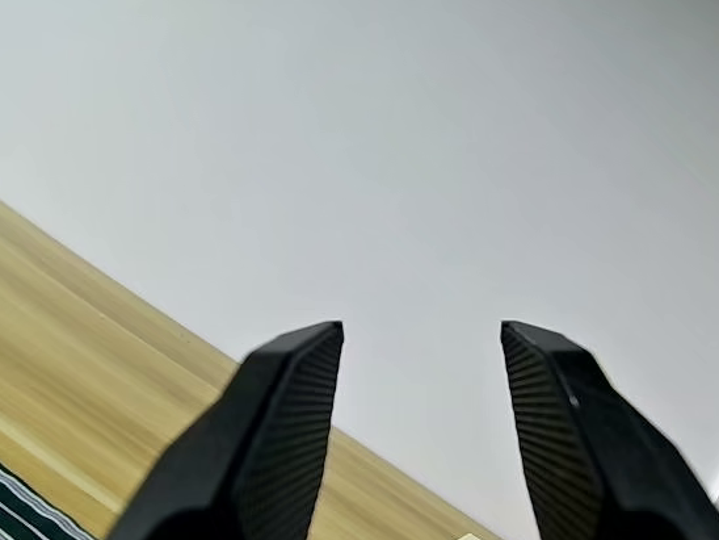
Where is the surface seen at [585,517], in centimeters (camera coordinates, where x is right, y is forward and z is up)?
(3.3, 5.5, -3.6)

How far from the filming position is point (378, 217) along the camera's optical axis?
1.971ft

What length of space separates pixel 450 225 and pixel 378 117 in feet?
0.620

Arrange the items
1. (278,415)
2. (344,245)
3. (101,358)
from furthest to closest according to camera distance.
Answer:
(344,245) > (101,358) > (278,415)

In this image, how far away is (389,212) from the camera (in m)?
0.600

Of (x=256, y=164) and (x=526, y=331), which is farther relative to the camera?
(x=256, y=164)

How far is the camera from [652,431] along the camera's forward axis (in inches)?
2.25

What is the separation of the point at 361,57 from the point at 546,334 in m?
0.614

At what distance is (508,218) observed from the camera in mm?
595

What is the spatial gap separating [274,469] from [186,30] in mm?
702

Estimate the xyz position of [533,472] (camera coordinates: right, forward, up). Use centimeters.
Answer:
(3.4, 7.4, -4.0)

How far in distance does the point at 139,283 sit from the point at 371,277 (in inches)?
13.77

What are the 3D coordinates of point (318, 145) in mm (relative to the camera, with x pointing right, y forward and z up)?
(-59, 604, 181)

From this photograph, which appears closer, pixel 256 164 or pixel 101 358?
pixel 101 358

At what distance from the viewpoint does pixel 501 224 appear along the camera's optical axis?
0.595 m

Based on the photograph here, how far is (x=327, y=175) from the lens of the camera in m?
0.603

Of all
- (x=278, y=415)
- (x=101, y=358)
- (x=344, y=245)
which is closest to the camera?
(x=278, y=415)

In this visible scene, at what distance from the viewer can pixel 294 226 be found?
605 millimetres

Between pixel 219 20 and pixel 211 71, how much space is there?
0.072 meters

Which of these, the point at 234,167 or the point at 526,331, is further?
the point at 234,167

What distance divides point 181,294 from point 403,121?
1.376ft

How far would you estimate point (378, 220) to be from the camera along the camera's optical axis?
1.971 ft

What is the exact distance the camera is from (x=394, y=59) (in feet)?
1.974
